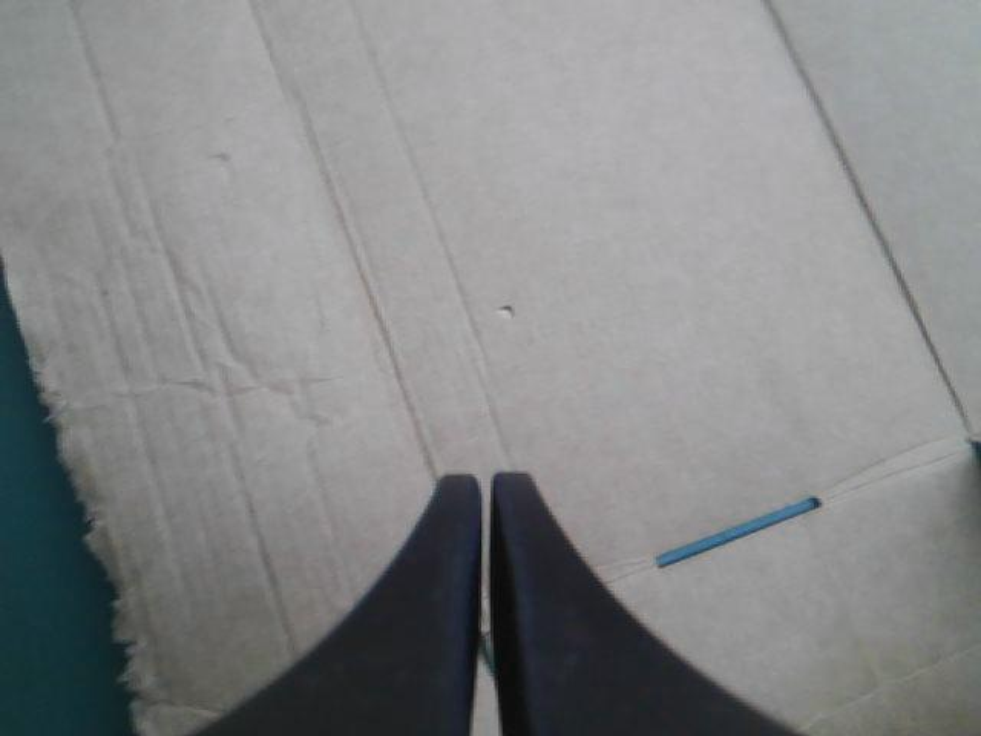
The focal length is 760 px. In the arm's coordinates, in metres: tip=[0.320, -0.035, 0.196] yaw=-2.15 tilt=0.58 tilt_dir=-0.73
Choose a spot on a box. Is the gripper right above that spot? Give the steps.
Box: pixel (613, 230)
Going straight down, the gripper lands at: (453, 511)
Offset right in the image: about 0.059 m
Offset up in the image: about 0.095 m
Image right, in the arm's axes = (cos(yaw), sin(yaw)) = (cos(-2.15), sin(-2.15)) = (-0.547, -0.837)
Image up, in the arm's axes = (-sin(yaw), cos(yaw)) = (0.837, -0.547)
Move = offset right * image right + offset up * image up = 0.059 * (-0.547, -0.837) + 0.095 * (0.837, -0.547) = (0.047, -0.101) m
Target = tip + move = (0.320, -0.035) + (0.047, -0.101) = (0.367, -0.136) m
Distance to move = sqrt(0.047^2 + (-0.101)^2) = 0.111 m
Lined up (within 0.02 m)? 0.111 >= 0.02, so no
